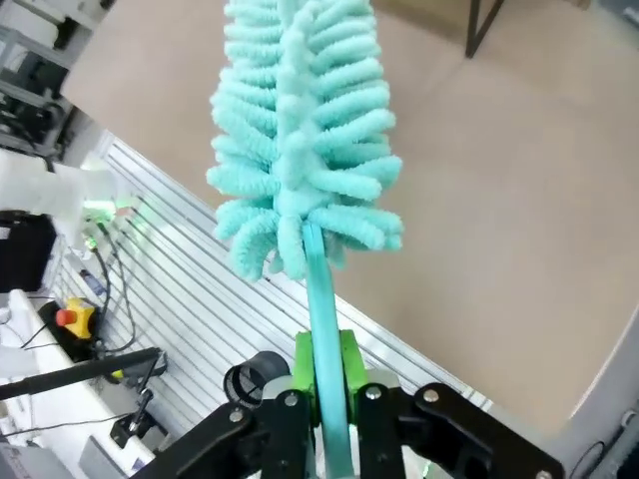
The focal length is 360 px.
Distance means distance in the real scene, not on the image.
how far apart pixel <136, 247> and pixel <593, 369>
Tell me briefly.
Straight-line distance, pixel <136, 247> to pixel <593, 369>: 880 mm.
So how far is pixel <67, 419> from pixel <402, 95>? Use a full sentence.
The segment joining pixel <67, 419> and pixel <402, 95> has a length of 985 mm.
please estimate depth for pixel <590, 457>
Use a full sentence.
From the lens, pixel <590, 457> is about 1026 mm away.
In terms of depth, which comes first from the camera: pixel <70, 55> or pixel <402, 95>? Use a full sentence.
Of pixel <70, 55> and pixel <402, 95>, the camera is closer to pixel <402, 95>.
